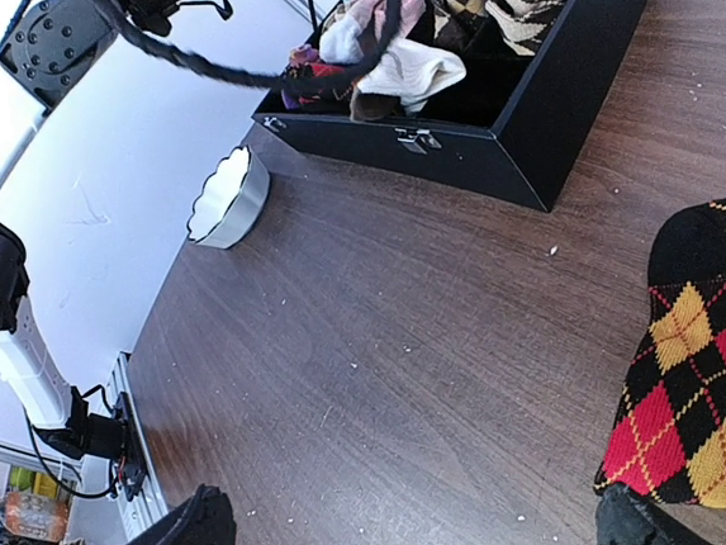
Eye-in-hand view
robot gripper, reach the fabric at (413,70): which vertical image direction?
Up.
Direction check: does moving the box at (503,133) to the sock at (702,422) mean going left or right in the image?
Right.
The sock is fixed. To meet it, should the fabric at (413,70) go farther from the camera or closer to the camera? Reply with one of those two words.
Closer.
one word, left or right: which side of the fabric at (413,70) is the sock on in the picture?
Right.
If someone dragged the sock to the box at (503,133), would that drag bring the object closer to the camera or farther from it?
Farther.
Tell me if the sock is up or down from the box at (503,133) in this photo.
Down.
